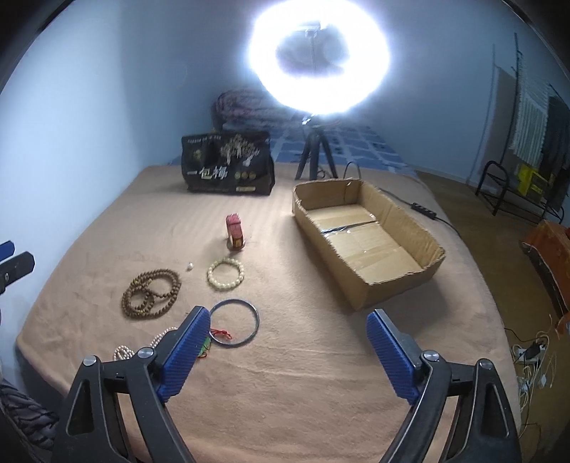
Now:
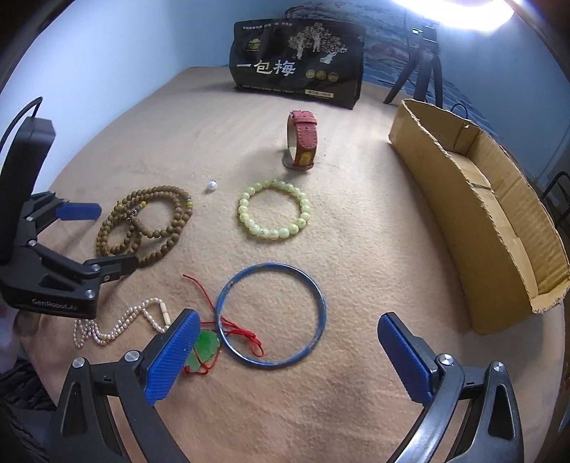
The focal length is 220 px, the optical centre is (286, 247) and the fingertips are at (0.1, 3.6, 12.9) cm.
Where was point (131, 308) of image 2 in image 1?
[157, 335]
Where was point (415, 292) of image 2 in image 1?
[307, 298]
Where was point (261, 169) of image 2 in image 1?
[216, 252]
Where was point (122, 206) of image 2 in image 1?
[137, 282]
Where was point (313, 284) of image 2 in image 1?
[251, 305]
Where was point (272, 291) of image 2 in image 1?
[231, 312]
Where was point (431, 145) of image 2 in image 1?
[305, 218]
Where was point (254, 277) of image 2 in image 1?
[221, 307]
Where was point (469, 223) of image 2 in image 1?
[330, 256]
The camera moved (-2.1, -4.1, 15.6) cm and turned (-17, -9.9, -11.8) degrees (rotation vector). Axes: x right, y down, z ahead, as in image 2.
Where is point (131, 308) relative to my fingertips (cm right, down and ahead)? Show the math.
Match in image 1: (157, 335)
Lens distortion: too large to triangulate
Estimated depth ≈ 13.3 cm
Right of the camera ≈ -12.0 cm
Down from the camera ≈ 4.6 cm
From the fingertips = (right, down, depth) - fingertips = (-12.0, 4.6, 13.3) - (0.1, 3.6, 12.9) = (-12.1, 1.0, 0.4) cm
If I closed now, would that point be between the fingertips? no
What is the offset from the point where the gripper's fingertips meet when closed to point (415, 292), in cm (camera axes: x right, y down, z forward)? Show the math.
Match in image 1: (307, 298)
Lens distortion: too large to triangulate
Estimated depth ≈ 14.0 cm
Right of the camera ≈ 9.5 cm
Down from the camera ≈ 3.3 cm
From the fingertips = (right, down, depth) - fingertips = (9.5, 3.3, 14.0) - (0.1, 3.6, 12.9) = (9.4, -0.3, 1.1) cm
If I closed now, would that point be between the fingertips? no
